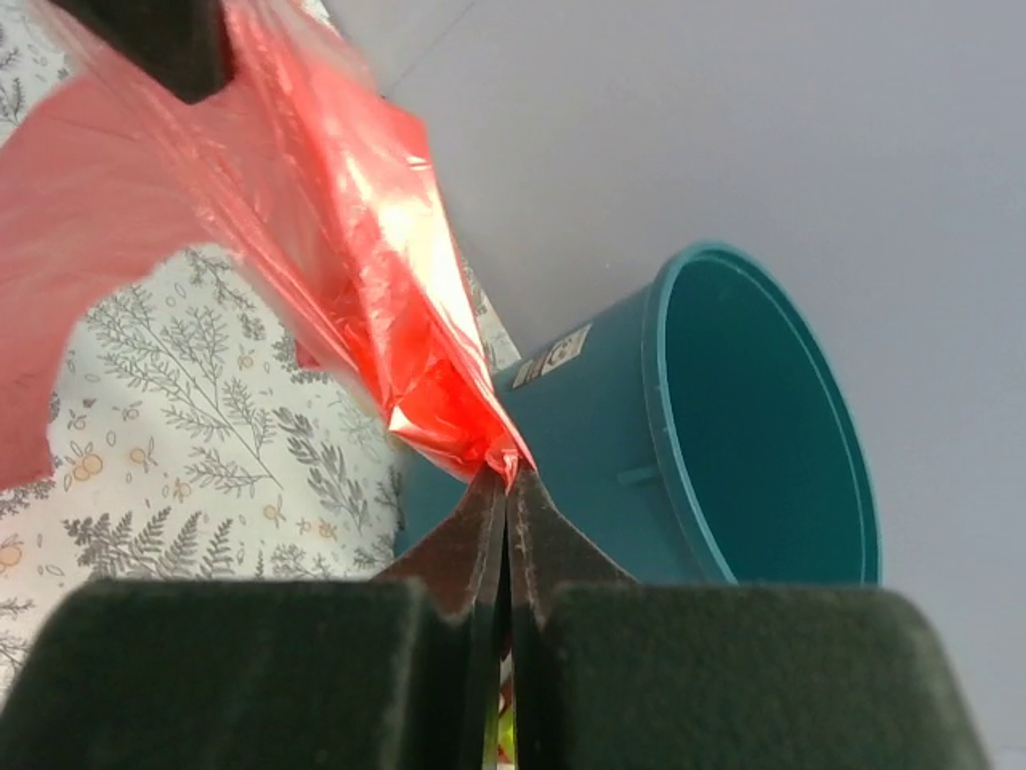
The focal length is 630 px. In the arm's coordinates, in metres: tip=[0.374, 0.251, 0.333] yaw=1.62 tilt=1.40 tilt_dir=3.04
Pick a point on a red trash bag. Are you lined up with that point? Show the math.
Red trash bag: at (297, 169)
Spot straight below the gripper: (150, 611)
Error right in the picture ≈ -0.062 m (measured parallel to the ground, though from here the point appears right of the landing spot)
Error up in the picture ≈ 0.054 m
Picture right, in the arm's axes = (cos(yaw), sin(yaw)) = (cos(1.62), sin(1.62)) = (-0.049, 0.999)
Picture up, in the arm's axes = (-sin(yaw), cos(yaw)) = (-0.999, -0.049)
Move = error right × picture right + error up × picture up = -0.062 × (-0.049, 0.999) + 0.054 × (-0.999, -0.049) = (-0.051, -0.065) m
New position = tip + move = (0.374, 0.251) + (-0.051, -0.065) = (0.323, 0.186) m
Length of the move = √((-0.051)² + (-0.065)²) = 0.083 m
Lined up (within 0.02 m)? 0.083 ≥ 0.02, so no
